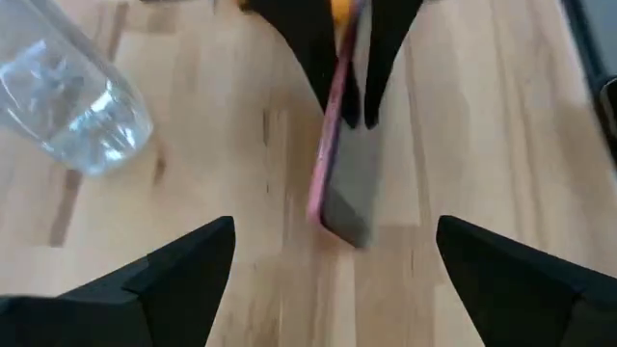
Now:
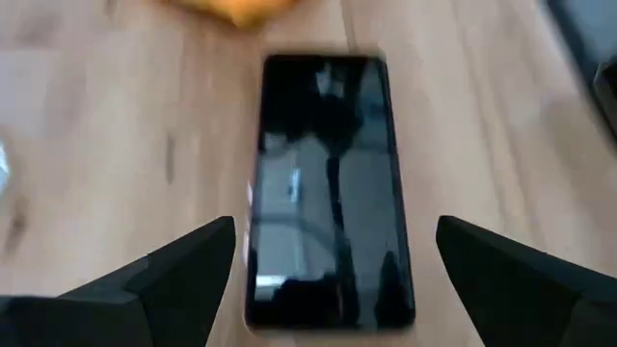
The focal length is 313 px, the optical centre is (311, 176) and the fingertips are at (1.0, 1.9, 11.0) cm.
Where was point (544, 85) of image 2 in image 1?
[561, 96]
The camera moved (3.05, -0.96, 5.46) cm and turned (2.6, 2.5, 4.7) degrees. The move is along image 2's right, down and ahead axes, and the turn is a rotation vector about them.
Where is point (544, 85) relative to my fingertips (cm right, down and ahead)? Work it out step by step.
In image 1: (561, 96)
Lens distortion: small, but the parallax is too slight for a reliable depth
Depth by eye ≈ 18.4 cm
Right of the camera ≈ 13.9 cm
Down from the camera ≈ -5.5 cm
From the fingertips = (right, down, depth) − fingertips = (13.9, -5.5, 18.4) − (1.0, 1.9, 11.0) = (12.9, -7.4, 7.4) cm
Is that point where the fingertips would close? no
